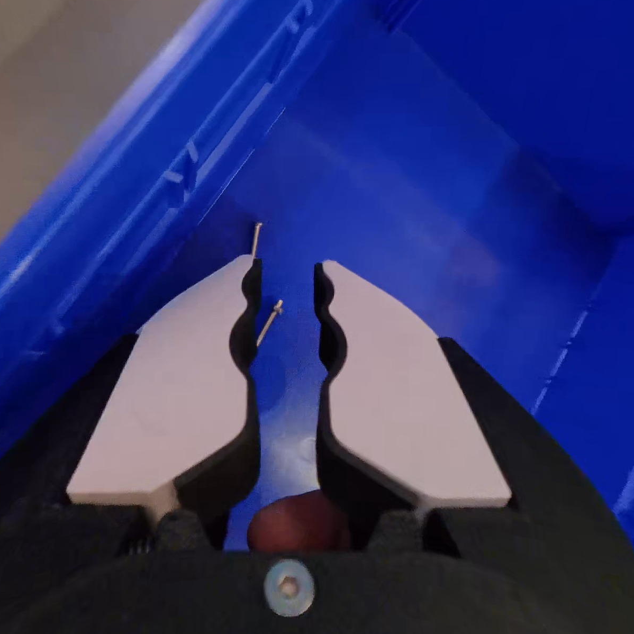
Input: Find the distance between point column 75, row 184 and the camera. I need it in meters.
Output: 0.059
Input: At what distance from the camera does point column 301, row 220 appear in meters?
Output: 0.177
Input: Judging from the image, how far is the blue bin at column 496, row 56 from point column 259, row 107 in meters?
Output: 0.117
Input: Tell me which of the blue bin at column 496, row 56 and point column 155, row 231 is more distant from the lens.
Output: blue bin at column 496, row 56
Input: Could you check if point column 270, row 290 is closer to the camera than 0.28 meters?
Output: Yes.
